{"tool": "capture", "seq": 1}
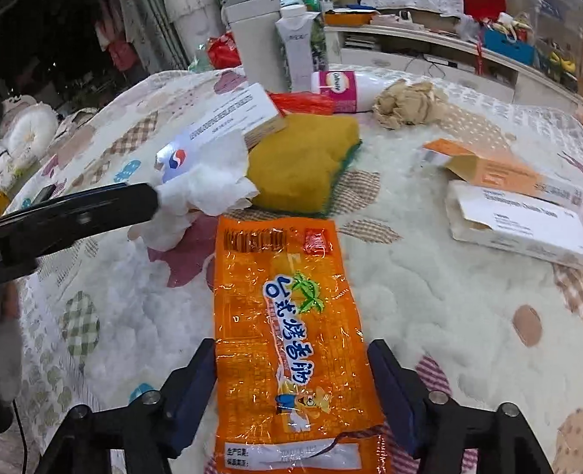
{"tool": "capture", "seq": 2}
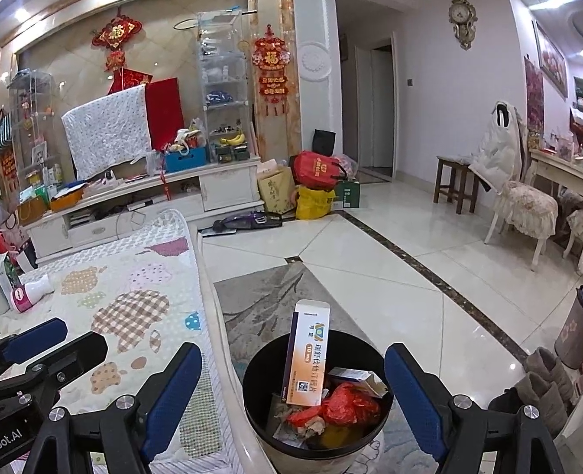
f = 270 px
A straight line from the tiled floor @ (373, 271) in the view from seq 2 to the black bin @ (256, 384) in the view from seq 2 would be 109.3cm long.
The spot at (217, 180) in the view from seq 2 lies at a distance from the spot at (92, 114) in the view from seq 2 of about 127.6cm.
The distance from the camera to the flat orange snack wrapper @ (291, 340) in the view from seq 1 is 11.3cm.
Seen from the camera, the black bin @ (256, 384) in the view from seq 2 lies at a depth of 34.4cm.
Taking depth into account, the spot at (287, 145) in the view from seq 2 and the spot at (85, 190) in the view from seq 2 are 164.5cm apart.
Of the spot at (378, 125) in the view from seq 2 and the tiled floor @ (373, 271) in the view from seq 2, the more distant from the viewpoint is the spot at (378, 125) in the view from seq 2.
